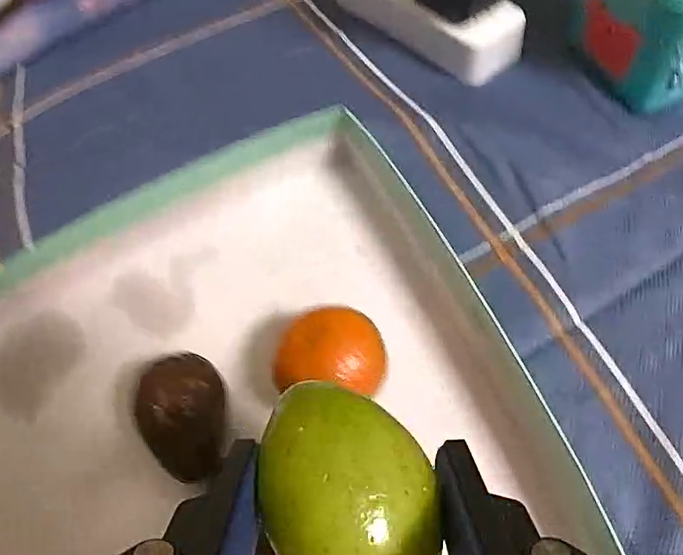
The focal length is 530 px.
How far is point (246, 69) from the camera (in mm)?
286

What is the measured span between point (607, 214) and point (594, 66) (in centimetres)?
10.2

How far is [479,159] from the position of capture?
238 mm

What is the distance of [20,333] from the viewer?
8.64 inches

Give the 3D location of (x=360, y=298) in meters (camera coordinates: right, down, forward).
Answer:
(0.008, 0.008, 0.213)

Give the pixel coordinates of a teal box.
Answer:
(658, 11)

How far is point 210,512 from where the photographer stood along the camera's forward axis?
0.289ft

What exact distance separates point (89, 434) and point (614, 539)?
200mm

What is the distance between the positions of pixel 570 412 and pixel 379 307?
8.6 centimetres

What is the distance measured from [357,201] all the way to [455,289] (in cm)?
6.7

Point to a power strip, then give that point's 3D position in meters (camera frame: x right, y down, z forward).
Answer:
(433, 11), at (0.049, -0.143, 0.257)

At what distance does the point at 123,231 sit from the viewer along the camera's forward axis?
0.22m

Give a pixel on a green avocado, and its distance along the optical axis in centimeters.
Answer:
[347, 493], 9.6 centimeters

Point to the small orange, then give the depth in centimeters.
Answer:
[331,350], 16.8 centimeters

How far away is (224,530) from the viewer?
0.08 m

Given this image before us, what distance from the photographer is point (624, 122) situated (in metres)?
0.25

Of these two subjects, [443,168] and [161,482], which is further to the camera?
[443,168]

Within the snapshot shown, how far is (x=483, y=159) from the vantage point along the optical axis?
0.781 feet

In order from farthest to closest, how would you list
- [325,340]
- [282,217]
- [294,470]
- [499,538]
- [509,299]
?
[282,217] → [509,299] → [325,340] → [294,470] → [499,538]

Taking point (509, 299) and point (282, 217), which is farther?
point (282, 217)

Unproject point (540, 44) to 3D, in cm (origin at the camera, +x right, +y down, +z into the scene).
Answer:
(11.7, -14.1, 28.0)

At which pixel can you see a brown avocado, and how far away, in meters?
(180, 416), 0.169 meters
